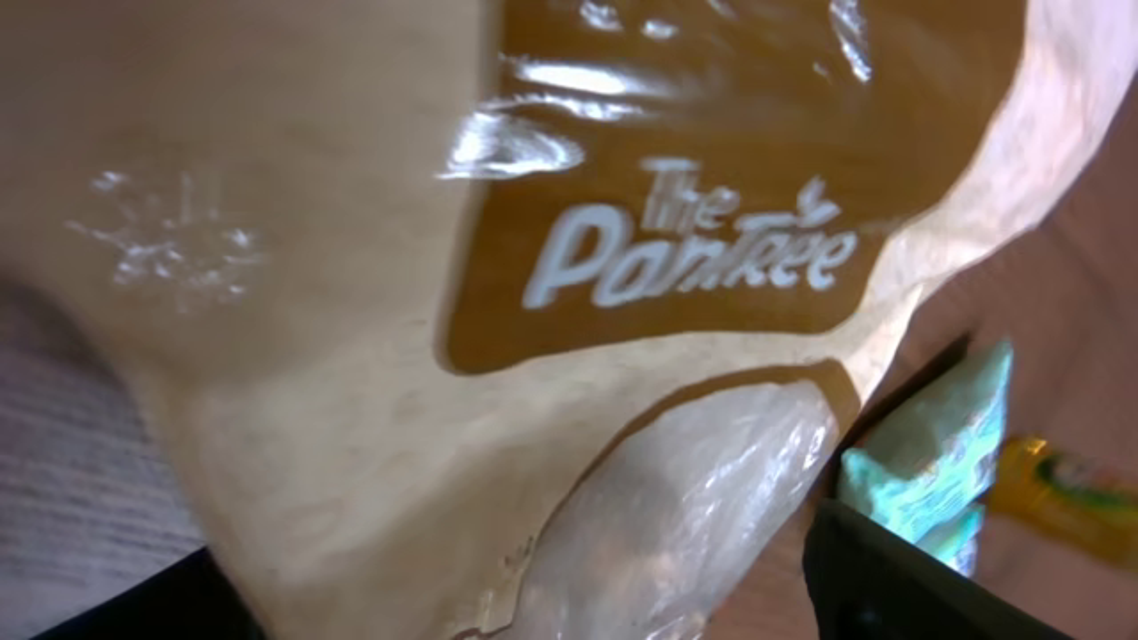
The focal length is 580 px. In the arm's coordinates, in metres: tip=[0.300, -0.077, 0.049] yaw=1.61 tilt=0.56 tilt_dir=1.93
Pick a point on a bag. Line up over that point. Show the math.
Bag: at (397, 354)
Where the gripper would land: (441, 394)
Error right in the picture ≈ -0.010 m
Error up in the picture ≈ 0.012 m
Picture right, in the arm's axes = (cos(yaw), sin(yaw)) = (cos(1.61), sin(1.61)) = (-0.039, 0.999)
Picture up, in the arm's axes = (-sin(yaw), cos(yaw)) = (-0.999, -0.039)
Move = error right × picture right + error up × picture up = -0.010 × (-0.039, 0.999) + 0.012 × (-0.999, -0.039) = (-0.012, -0.010) m
Target = tip + move = (0.300, -0.077) + (-0.012, -0.010) = (0.288, -0.087) m
Distance to move = √((-0.012)² + (-0.010)²) = 0.016 m
Already lined up (within 0.02 m)? 0.016 < 0.02, so yes
